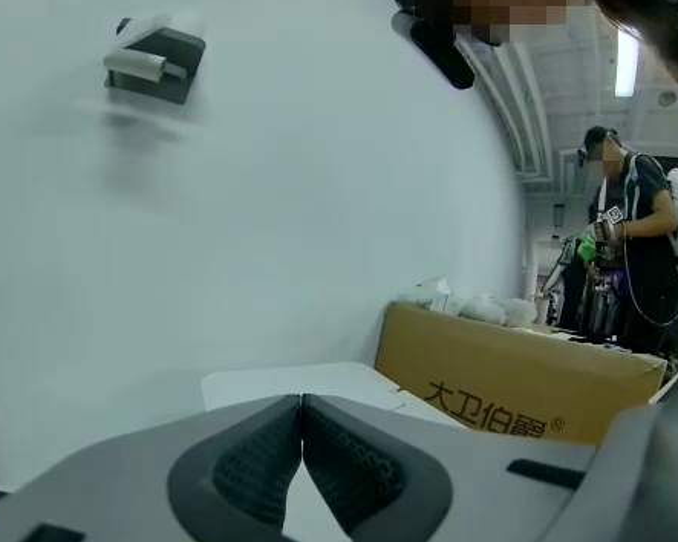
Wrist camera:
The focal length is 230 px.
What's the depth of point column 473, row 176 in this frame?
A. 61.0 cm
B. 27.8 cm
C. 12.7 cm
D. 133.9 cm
D

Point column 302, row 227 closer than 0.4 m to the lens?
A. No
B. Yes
A

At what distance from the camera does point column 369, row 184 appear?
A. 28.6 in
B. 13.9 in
A

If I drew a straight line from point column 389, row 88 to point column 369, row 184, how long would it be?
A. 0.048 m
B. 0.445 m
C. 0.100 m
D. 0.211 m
B

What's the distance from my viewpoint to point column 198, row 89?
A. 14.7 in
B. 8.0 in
A

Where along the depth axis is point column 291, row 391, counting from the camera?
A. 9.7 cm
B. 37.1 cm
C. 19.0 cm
B

